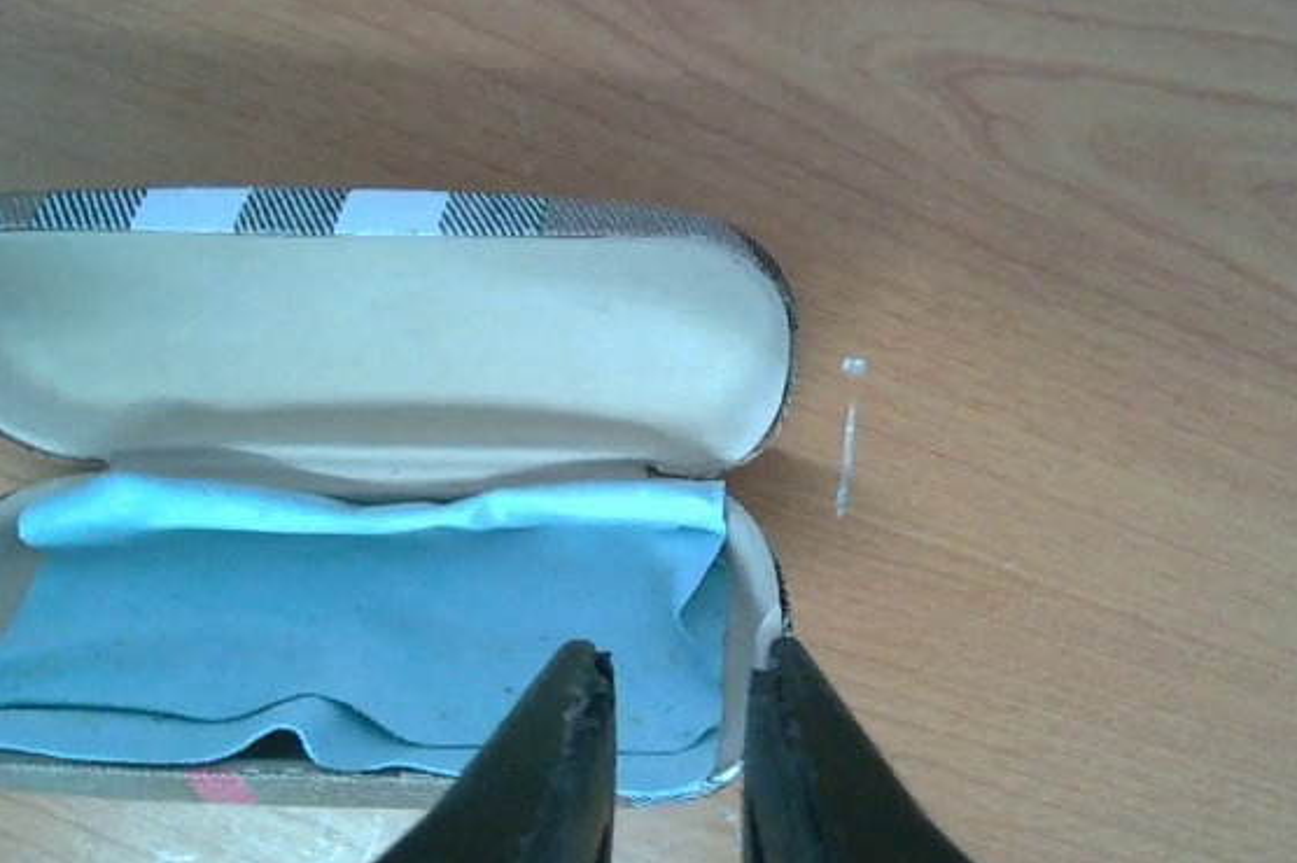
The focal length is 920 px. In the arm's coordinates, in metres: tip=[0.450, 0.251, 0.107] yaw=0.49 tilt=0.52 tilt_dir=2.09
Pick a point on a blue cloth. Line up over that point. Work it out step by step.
Blue cloth: at (194, 621)
Spot straight below the gripper: (691, 548)
Error right in the image ≈ -0.092 m
Error up in the image ≈ -0.012 m
Image right, in the arm's axes = (cos(yaw), sin(yaw)) = (cos(0.49), sin(0.49)) = (0.882, 0.471)
Image up, in the arm's axes = (-sin(yaw), cos(yaw)) = (-0.471, 0.882)
Move = error right × image right + error up × image up = -0.092 × (0.882, 0.471) + (-0.012) × (-0.471, 0.882) = (-0.075, -0.054) m
Goal = tip + move = (0.450, 0.251) + (-0.075, -0.054) = (0.375, 0.197) m
Distance to move = √((-0.075)² + (-0.054)²) = 0.092 m
Lined up to begin with (within 0.02 m)? 0.092 ≥ 0.02, so no
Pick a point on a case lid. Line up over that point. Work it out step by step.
Case lid: at (299, 337)
Spot straight below the gripper: (691, 548)
Error right in the image ≈ -0.073 m
Error up in the image ≈ 0.041 m
Image right, in the arm's axes = (cos(yaw), sin(yaw)) = (cos(0.49), sin(0.49)) = (0.882, 0.471)
Image up, in the arm's axes = (-sin(yaw), cos(yaw)) = (-0.471, 0.882)
Move = error right × image right + error up × image up = -0.073 × (0.882, 0.471) + 0.041 × (-0.471, 0.882) = (-0.084, 0.002) m
Goal = tip + move = (0.450, 0.251) + (-0.084, 0.002) = (0.366, 0.253) m
Distance to move = √((-0.084)² + 0.002²) = 0.084 m
Lined up to begin with (within 0.02 m)? 0.084 ≥ 0.02, so no
